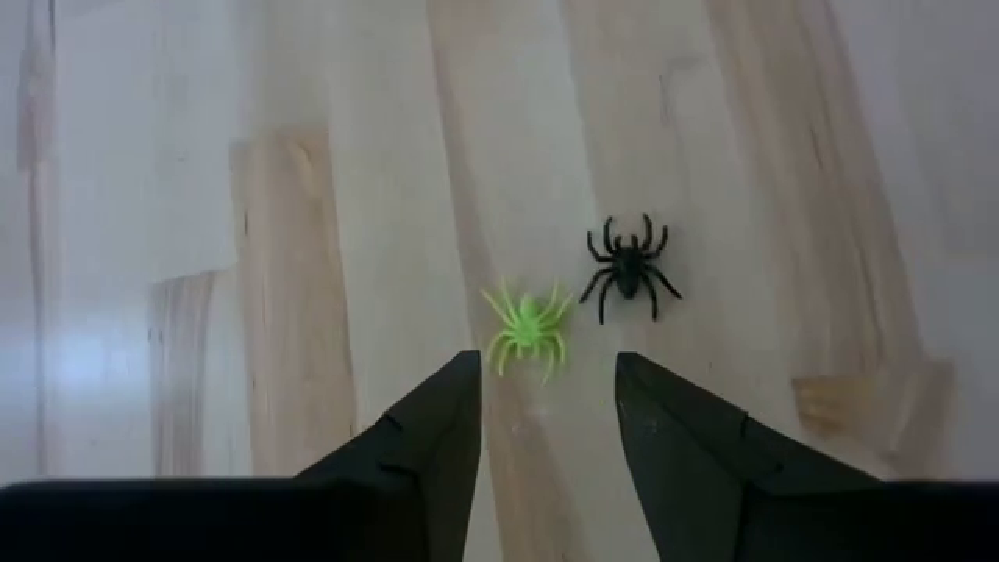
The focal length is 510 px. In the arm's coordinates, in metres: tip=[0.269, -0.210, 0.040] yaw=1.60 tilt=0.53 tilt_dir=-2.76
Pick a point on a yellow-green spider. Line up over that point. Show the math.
Yellow-green spider: pixel (528, 327)
Where the gripper would land: (568, 370)
Offset right in the image ~ -0.012 m
Offset up in the image ~ 0.013 m
Image right, in the arm's axes = (cos(yaw), sin(yaw)) = (cos(1.60), sin(1.60)) = (-0.029, 1.000)
Image up, in the arm's axes = (-sin(yaw), cos(yaw)) = (-1.000, -0.029)
Move = offset right * image right + offset up * image up = -0.012 * (-0.029, 1.000) + 0.013 * (-1.000, -0.029) = (-0.013, -0.012) m
New position = tip + move = (0.269, -0.210) + (-0.013, -0.012) = (0.256, -0.222) m
Length of the move = sqrt((-0.013)**2 + (-0.012)**2) = 0.018 m
Lined up before the move (within 0.02 m)? 0.018 < 0.02, so yes
